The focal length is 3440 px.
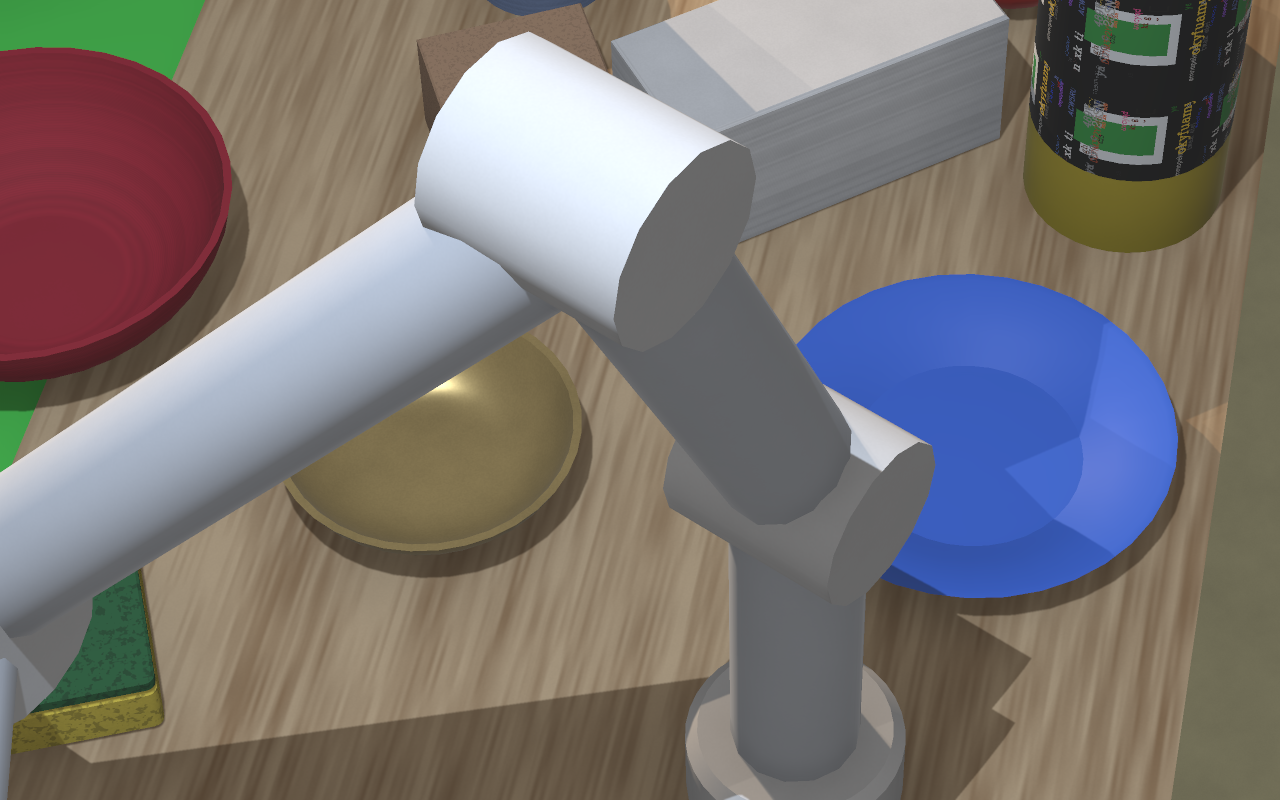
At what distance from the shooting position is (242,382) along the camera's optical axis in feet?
2.824

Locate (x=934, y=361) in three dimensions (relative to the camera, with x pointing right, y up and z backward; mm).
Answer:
(108, 14, -1257)

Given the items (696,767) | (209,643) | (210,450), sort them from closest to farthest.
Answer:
(210,450) < (696,767) < (209,643)

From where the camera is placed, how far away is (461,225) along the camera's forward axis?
0.806 metres

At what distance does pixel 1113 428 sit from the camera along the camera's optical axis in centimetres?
123.0

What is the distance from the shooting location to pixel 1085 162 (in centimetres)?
126.4

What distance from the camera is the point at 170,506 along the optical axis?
0.892m

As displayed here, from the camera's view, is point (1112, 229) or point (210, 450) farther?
point (1112, 229)

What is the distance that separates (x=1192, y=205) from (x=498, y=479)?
0.923ft

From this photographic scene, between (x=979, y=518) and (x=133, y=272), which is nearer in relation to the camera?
(x=979, y=518)

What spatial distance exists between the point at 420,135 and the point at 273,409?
19.48 inches

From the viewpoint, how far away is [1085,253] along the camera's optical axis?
129.5 cm

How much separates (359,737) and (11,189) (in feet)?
0.943

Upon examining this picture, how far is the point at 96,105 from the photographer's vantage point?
1317mm

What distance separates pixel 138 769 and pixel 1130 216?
0.418 metres

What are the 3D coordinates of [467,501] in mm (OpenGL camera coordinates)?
(-61, -36, -1225)

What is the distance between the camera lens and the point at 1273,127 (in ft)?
7.923
